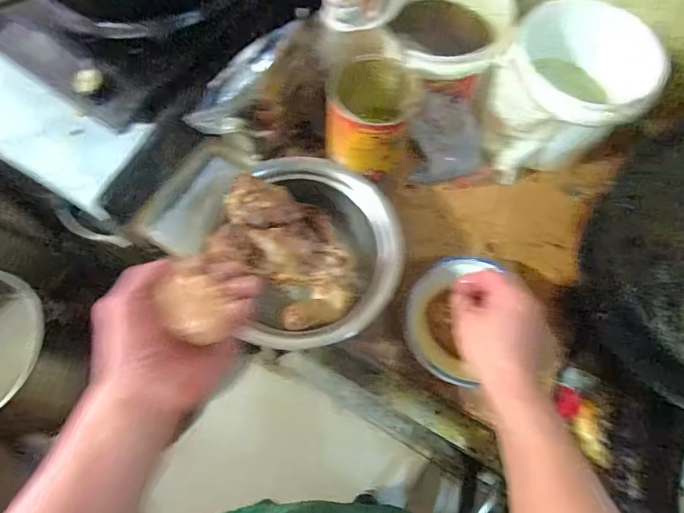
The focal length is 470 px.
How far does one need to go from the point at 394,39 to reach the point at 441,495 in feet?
3.755

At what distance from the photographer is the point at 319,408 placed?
57.04 inches

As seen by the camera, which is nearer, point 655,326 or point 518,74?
point 655,326

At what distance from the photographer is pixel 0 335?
101.8 centimetres

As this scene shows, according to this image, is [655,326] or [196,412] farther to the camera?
[196,412]

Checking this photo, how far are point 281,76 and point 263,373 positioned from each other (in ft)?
3.480

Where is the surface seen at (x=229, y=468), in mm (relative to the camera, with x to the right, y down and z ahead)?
(-330, 620, 1366)

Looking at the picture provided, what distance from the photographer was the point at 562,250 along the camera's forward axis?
64.4cm

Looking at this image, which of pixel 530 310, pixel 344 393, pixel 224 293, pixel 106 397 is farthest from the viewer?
pixel 344 393

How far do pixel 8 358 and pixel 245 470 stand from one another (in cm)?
69.6

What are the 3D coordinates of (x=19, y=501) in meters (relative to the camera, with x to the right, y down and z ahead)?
(-0.212, 0.161, 0.306)

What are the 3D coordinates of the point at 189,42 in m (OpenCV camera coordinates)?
(-0.191, -0.269, 0.585)

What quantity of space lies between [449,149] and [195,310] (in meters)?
0.468

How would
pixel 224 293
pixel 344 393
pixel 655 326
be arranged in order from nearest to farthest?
pixel 224 293, pixel 655 326, pixel 344 393

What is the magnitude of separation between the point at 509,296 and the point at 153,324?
31.4cm

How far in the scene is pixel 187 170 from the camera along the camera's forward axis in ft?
2.105

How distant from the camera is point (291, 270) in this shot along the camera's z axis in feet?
1.878

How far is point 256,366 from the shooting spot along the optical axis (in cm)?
142.4

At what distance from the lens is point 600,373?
1.923 ft

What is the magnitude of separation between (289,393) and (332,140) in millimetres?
1029

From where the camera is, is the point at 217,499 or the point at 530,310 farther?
the point at 217,499

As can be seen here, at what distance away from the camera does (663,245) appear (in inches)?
20.81

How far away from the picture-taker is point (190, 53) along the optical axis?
0.590m
